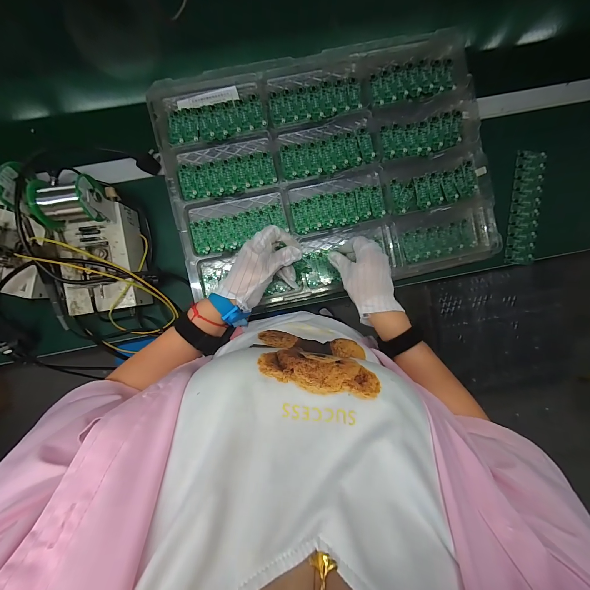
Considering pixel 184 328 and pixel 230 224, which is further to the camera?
pixel 230 224

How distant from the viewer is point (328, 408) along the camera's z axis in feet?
0.656

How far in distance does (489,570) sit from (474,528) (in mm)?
19

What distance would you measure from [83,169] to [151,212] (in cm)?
13.8

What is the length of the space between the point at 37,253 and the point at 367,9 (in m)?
0.835

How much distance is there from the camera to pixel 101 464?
0.162 meters

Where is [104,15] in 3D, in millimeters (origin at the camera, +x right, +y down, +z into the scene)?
(-416, -611, 608)

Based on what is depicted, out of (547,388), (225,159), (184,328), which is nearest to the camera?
(184,328)

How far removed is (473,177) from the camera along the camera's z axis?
0.502m

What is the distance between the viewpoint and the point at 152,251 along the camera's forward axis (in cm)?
54.0

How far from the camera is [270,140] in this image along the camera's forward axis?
1.584ft

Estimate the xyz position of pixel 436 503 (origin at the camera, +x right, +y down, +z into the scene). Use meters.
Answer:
(0.086, 0.126, 0.168)

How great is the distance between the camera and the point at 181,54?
0.696m

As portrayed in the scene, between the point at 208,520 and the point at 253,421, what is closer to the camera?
the point at 208,520

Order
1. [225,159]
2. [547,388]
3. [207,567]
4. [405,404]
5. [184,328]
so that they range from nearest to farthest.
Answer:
[207,567]
[405,404]
[184,328]
[225,159]
[547,388]

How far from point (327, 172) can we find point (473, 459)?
450 millimetres

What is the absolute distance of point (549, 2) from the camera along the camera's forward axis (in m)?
0.790

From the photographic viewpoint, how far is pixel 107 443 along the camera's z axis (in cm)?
17.1

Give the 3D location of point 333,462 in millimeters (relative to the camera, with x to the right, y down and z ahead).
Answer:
(25, 106, 176)

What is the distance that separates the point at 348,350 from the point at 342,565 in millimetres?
195

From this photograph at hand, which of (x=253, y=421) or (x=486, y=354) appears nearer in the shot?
(x=253, y=421)

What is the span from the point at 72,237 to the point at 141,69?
51.8 centimetres

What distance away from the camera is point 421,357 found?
36.7 centimetres
